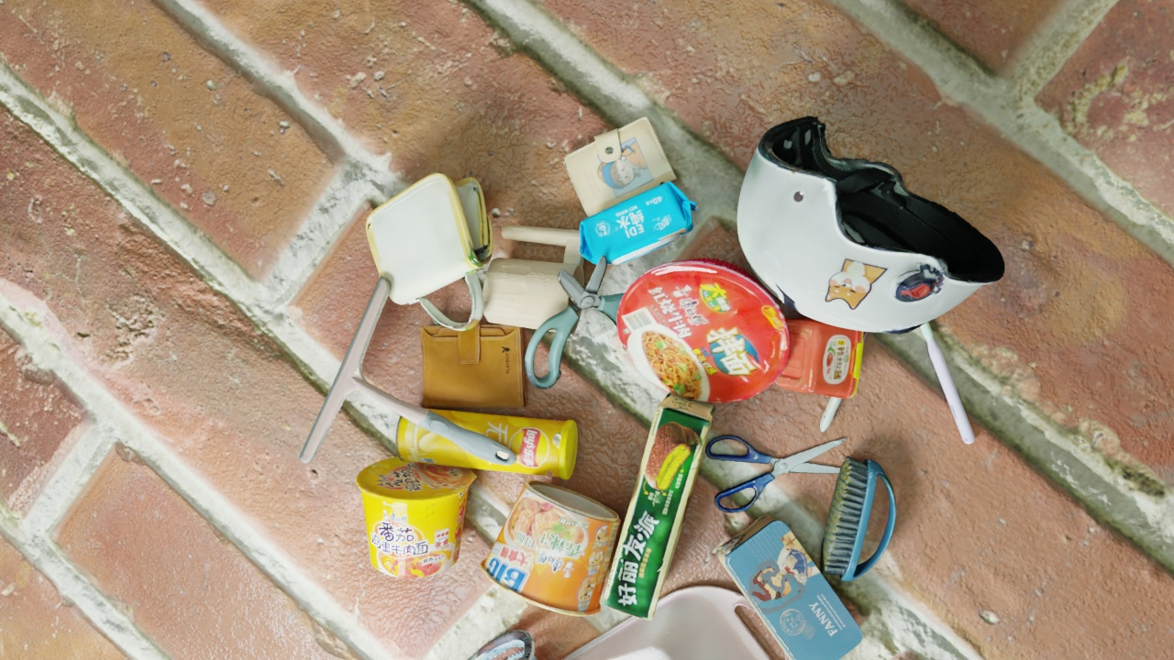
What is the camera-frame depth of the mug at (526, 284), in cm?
99.7
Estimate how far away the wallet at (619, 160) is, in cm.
99.8
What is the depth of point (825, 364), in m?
0.90
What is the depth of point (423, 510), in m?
0.97
